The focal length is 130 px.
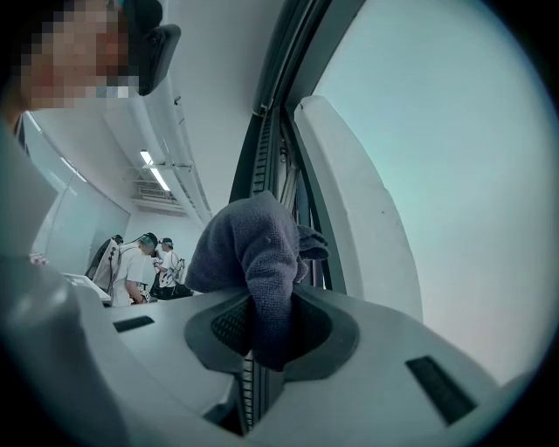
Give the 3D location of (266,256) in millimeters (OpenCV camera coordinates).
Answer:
(-8, 24, 84)

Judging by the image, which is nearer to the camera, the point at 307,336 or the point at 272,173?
the point at 307,336

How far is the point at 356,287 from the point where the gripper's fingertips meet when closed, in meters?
0.12

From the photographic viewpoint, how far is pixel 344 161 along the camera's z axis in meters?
0.18

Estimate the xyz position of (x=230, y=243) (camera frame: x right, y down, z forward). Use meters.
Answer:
(-0.036, 0.018, 0.095)

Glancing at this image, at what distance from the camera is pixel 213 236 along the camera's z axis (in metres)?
0.10

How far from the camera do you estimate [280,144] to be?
0.733ft

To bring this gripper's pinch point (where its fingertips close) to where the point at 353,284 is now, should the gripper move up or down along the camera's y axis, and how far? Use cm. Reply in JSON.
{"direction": "down", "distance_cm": 2.8}

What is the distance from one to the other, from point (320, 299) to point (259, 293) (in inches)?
1.52

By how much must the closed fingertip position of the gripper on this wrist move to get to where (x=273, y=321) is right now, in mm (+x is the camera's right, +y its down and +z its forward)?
(4, 17, -30)

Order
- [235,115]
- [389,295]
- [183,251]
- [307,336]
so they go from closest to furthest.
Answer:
[307,336] < [389,295] < [235,115] < [183,251]

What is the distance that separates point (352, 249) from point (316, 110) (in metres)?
0.28

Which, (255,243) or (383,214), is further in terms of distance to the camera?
(383,214)

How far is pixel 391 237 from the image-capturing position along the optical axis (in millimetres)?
124

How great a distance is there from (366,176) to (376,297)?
161 millimetres

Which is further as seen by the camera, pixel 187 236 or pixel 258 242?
pixel 187 236

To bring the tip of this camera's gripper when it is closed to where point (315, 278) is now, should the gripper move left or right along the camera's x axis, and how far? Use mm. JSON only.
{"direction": "right", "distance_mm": 65}

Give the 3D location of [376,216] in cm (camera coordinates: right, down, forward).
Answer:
(12.2, -0.3, 14.1)

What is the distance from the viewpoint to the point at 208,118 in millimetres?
364

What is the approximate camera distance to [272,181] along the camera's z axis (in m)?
0.17

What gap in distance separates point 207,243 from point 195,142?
1.854ft

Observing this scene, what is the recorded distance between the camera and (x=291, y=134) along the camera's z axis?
0.754ft

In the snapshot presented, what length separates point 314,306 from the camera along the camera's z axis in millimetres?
69

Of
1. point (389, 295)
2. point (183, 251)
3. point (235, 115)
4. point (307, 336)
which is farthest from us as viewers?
point (183, 251)

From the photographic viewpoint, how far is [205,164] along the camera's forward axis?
1.865ft

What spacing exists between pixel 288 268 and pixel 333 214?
0.12 m

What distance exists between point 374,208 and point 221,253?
0.580ft
